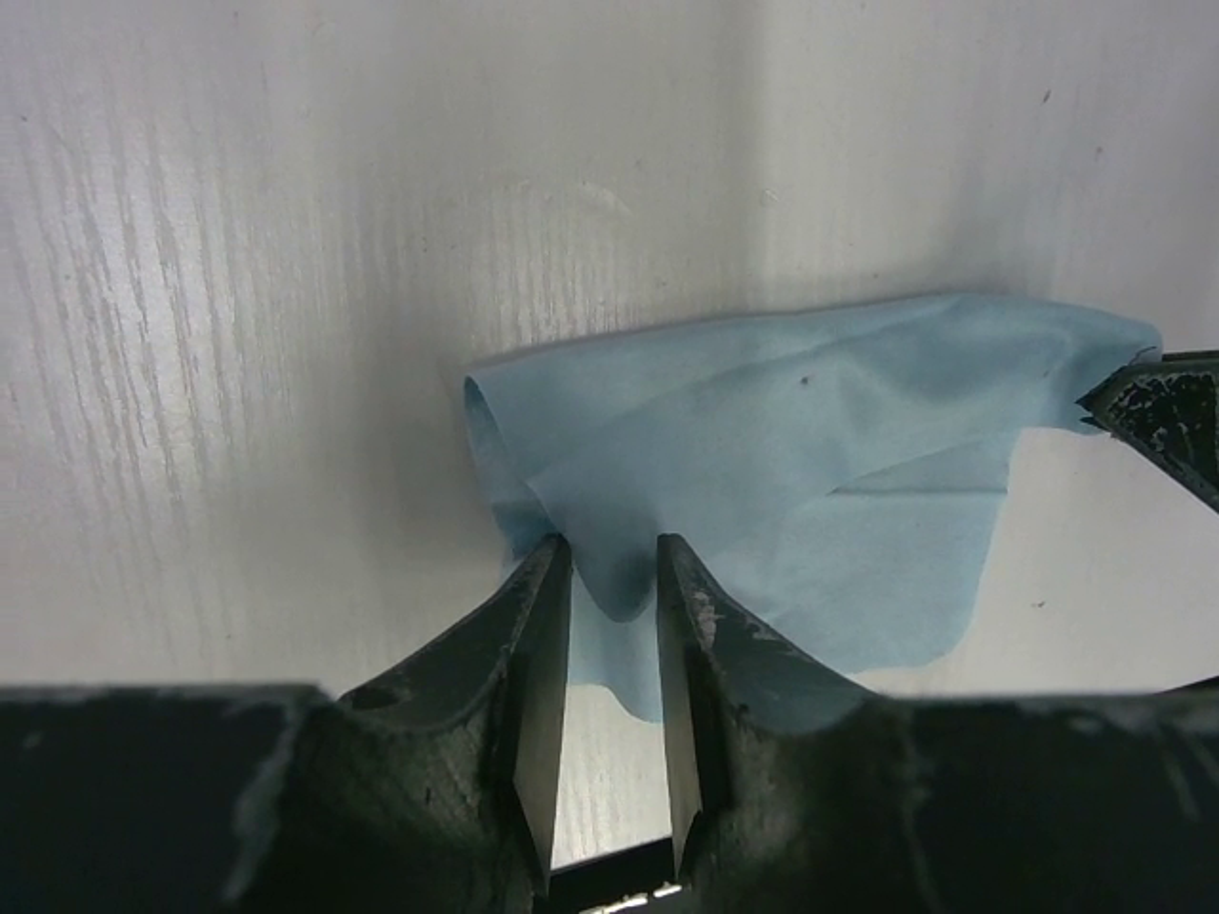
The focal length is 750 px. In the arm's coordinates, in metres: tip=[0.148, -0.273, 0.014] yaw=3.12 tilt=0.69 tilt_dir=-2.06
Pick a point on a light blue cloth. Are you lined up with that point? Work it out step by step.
Light blue cloth: at (823, 452)
Where the gripper would land if lowered straight down: (606, 548)
Error right in the image: about 0.050 m
Error up in the image: about 0.016 m
Image right, in the arm's axes = (cos(yaw), sin(yaw)) = (cos(3.12), sin(3.12)) = (-1.000, 0.022)
Image up, in the arm's axes = (-sin(yaw), cos(yaw)) = (-0.022, -1.000)
Move = error right * image right + error up * image up = 0.050 * (-1.000, 0.022) + 0.016 * (-0.022, -1.000) = (-0.050, -0.015) m
New position = tip + move = (0.148, -0.273) + (-0.050, -0.015) = (0.098, -0.288) m
Distance to move = sqrt((-0.050)^2 + (-0.015)^2) = 0.052 m
Lined up (within 0.02 m)? 0.052 >= 0.02, so no
